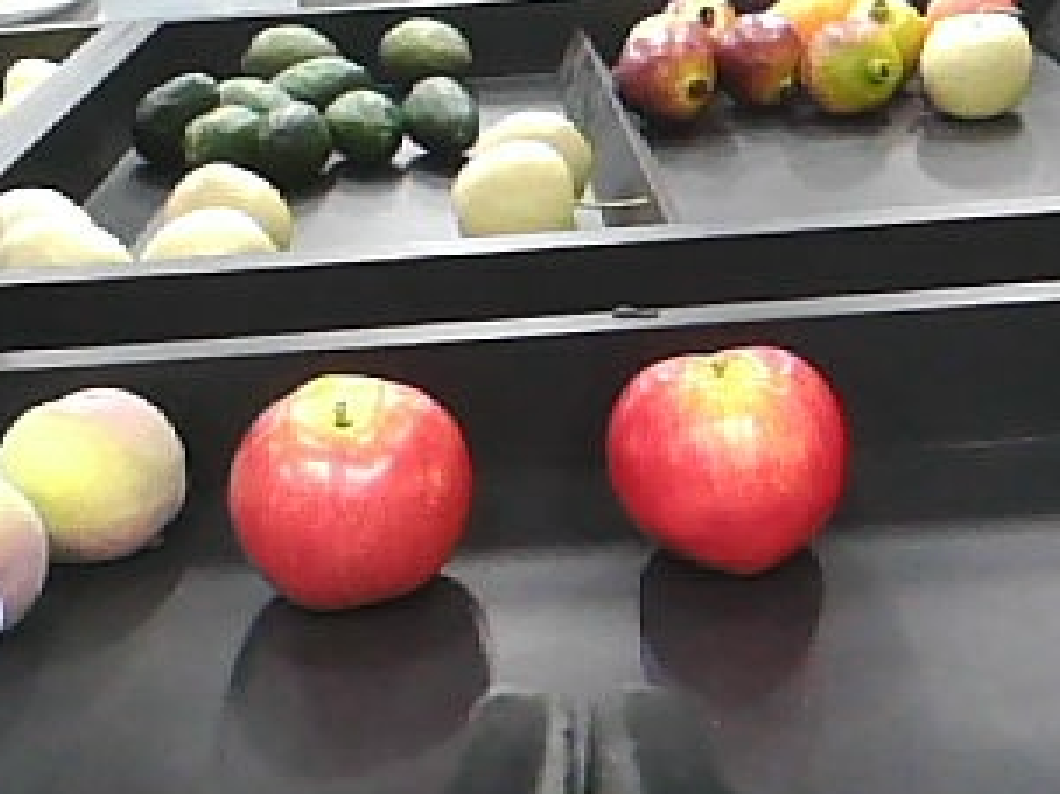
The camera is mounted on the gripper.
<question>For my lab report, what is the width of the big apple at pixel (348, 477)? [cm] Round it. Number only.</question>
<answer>10</answer>
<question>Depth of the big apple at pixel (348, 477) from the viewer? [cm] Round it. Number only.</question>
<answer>67</answer>
